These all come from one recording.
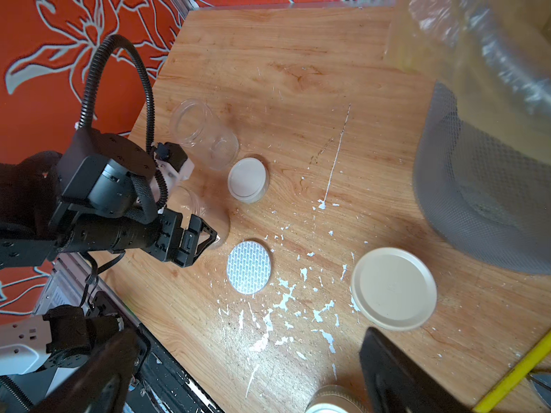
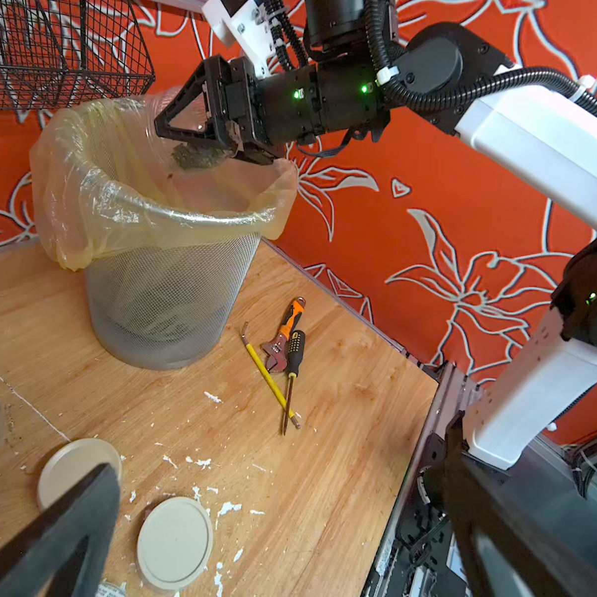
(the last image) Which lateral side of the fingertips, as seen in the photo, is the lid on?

left

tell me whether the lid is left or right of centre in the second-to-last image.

right

